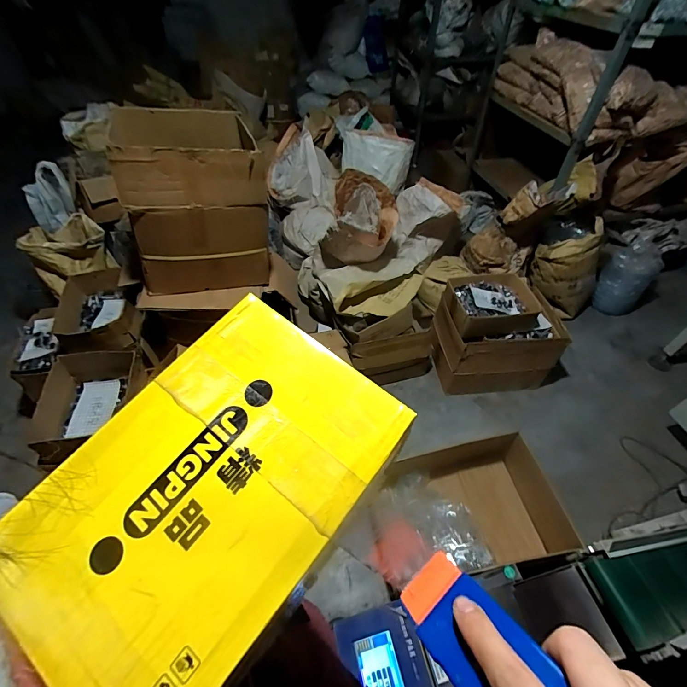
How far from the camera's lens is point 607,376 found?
5.634ft

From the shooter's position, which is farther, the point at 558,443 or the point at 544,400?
the point at 544,400

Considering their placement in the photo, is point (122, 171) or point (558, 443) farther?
point (558, 443)

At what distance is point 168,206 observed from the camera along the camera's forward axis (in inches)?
39.09

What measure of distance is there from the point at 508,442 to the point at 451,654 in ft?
3.853

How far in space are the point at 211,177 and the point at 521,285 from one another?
1.283 metres

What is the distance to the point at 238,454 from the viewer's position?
0.244 meters

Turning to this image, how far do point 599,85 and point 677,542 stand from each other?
1.579 meters

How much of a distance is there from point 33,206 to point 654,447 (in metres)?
2.783

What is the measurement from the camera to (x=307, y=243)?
74.38 inches

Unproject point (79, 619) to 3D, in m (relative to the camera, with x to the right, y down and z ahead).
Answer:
(-0.152, 0.159, 0.209)

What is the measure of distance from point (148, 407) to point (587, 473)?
64.97 inches

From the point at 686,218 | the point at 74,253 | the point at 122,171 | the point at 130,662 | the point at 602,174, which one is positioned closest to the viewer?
the point at 130,662

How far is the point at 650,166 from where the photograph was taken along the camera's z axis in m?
1.632

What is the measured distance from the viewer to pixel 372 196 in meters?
1.504

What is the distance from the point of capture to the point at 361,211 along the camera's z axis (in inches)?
61.67

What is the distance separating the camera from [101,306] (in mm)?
1397

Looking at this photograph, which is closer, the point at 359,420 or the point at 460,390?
the point at 359,420

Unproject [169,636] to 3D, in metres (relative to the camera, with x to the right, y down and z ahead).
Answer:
(-0.098, 0.165, 0.204)

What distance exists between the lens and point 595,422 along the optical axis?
1.565 meters

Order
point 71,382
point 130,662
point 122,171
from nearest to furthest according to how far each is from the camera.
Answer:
1. point 130,662
2. point 122,171
3. point 71,382

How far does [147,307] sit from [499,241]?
4.748ft

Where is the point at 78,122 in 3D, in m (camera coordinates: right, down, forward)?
(-1.352, -1.124, 1.842)
